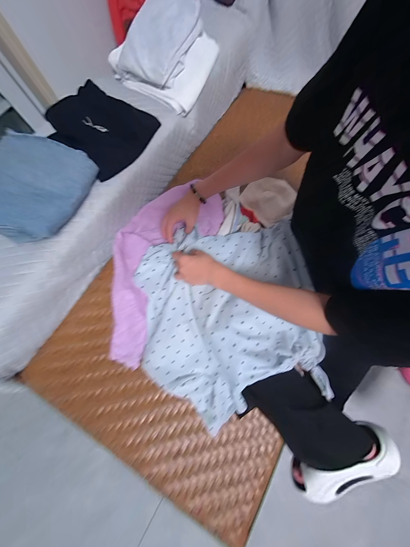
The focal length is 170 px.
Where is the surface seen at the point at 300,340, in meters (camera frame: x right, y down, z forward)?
(0.242, 0.171, 0.443)

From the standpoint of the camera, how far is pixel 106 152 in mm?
453

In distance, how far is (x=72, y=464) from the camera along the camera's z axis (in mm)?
776

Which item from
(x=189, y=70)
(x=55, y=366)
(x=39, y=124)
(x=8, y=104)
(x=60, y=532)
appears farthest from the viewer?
(x=39, y=124)

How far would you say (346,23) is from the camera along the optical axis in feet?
1.979

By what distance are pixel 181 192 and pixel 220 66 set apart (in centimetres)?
43.0

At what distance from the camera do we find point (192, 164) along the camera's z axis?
0.644m

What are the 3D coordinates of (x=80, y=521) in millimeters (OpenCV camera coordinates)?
(-530, 1059, 744)

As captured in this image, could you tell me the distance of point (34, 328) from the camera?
17.10 inches

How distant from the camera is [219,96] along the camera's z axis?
0.640 metres

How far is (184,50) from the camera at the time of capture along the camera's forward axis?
0.507 metres

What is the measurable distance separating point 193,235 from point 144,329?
0.288 m

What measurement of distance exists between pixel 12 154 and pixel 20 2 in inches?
47.33

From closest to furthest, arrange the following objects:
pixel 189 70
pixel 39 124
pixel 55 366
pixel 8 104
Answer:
pixel 55 366, pixel 189 70, pixel 8 104, pixel 39 124

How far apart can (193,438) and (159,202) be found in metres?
0.676

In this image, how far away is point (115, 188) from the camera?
0.464 m

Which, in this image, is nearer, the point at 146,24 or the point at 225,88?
the point at 146,24

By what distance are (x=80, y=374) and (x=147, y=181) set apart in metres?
0.585

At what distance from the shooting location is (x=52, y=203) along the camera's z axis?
0.367 meters

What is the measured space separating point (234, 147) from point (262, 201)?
267mm

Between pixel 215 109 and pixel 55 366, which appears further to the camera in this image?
pixel 215 109

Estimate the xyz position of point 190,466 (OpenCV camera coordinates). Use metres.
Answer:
(-0.035, 0.480, 0.434)
